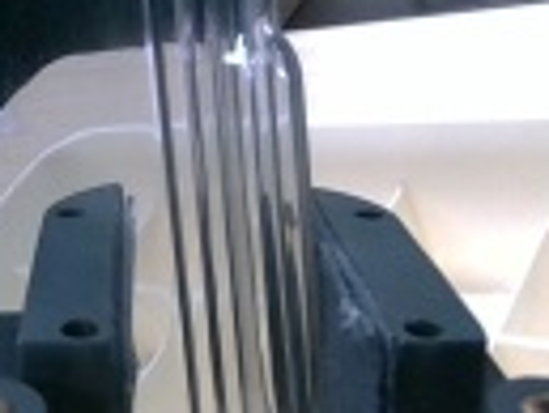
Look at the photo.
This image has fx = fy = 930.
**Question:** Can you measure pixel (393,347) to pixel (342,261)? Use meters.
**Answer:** 0.017 m

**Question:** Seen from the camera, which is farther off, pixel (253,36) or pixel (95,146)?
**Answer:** pixel (95,146)

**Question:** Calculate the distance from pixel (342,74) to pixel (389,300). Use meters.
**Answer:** 0.448 m

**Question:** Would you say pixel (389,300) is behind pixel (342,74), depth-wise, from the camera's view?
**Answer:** no

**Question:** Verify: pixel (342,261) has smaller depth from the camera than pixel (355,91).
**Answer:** yes

